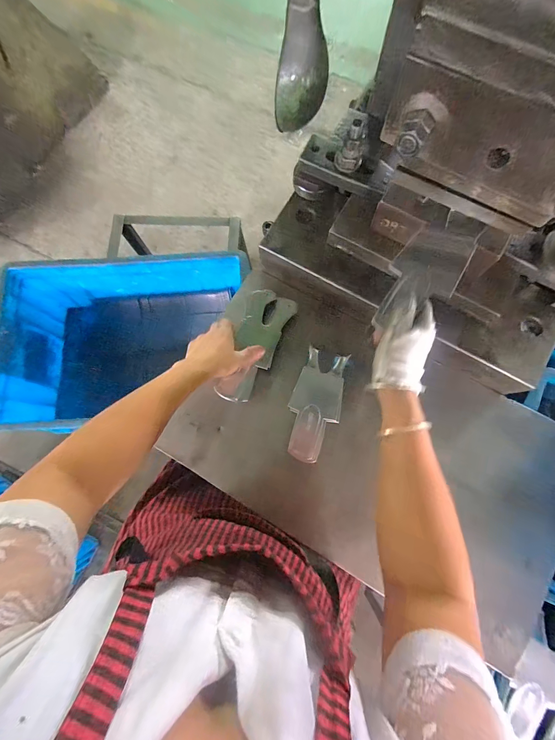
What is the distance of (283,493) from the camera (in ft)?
1.543

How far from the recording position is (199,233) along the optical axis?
1347 millimetres

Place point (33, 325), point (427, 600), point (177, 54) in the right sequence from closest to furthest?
1. point (427, 600)
2. point (33, 325)
3. point (177, 54)

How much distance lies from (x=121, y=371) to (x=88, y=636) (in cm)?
55.0

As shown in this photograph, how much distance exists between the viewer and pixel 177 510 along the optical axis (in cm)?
47.0

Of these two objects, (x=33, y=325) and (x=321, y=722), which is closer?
(x=321, y=722)

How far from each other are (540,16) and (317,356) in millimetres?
368

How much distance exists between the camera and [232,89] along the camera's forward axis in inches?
59.88

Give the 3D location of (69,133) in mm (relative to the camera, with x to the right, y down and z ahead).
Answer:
(-1039, -1178, 1534)

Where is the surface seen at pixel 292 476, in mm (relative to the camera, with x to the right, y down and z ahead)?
(23, 163, 472)

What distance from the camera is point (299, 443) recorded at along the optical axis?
1.545ft

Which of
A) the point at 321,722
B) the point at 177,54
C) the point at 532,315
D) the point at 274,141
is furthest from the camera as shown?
the point at 177,54

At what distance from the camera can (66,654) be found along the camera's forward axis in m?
0.169

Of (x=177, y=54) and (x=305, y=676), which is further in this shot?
(x=177, y=54)

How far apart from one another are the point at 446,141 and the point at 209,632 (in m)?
0.428

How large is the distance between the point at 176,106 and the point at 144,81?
22.5 centimetres

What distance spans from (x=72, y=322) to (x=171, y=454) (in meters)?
0.433

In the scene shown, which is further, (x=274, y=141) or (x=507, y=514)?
(x=274, y=141)

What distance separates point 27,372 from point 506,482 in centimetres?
85.7

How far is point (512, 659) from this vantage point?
400 millimetres

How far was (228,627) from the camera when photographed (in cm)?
22.4

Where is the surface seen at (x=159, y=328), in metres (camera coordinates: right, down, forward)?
(-0.256, -0.090, 0.664)

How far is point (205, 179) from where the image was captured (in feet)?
4.771
